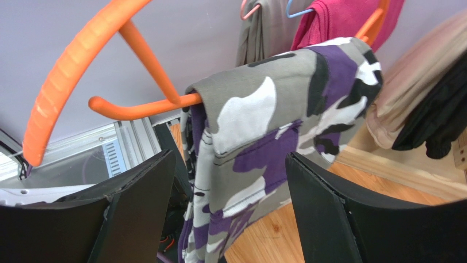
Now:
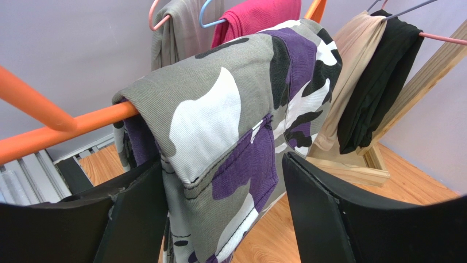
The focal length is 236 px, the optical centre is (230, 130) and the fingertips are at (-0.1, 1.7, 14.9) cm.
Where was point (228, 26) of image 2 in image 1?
[314, 15]
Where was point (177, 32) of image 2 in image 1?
[265, 20]
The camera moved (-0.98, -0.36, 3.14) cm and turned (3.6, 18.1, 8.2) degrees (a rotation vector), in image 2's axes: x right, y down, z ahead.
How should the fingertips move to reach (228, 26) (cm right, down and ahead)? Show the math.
Same point in image 1: (314, 15)
Lens distortion: small
Corrected for the turn = (314, 15) rotated by (-3.6, -18.1, -8.2) degrees = (221, 33)
Shift in x = 221 - 228 = -7 px, too small to triangulate
Depth ~ 34.7 cm
Right of the camera = (x - centre x) * depth / focal length = (228 - 230) * 34.7 / 236 = -0.3 cm
Down from the camera = (y - centre y) * depth / focal length = (26 - 130) * 34.7 / 236 = -15.3 cm
From the fingertips = (right, down, depth) - fingertips = (-0.3, -15.3, 34.7) - (-0.1, 1.7, 14.9) = (-0.2, -17.0, 19.8) cm
Between the fingers? no
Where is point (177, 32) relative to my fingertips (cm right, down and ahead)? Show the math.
Same point in image 1: (265, 20)
Lens distortion: small
Corrected for the turn = (265, 20) rotated by (-3.6, -18.1, -8.2) degrees = (175, 38)
Shift in y = 38 - 32 = 6 px, too small to triangulate
Depth ~ 33.6 cm
Right of the camera ~ -7.5 cm
Down from the camera ~ -14.1 cm
From the fingertips = (right, down, depth) - fingertips = (-7.5, -14.1, 33.6) - (-0.1, 1.7, 14.9) = (-7.4, -15.8, 18.7) cm
Between the fingers? no
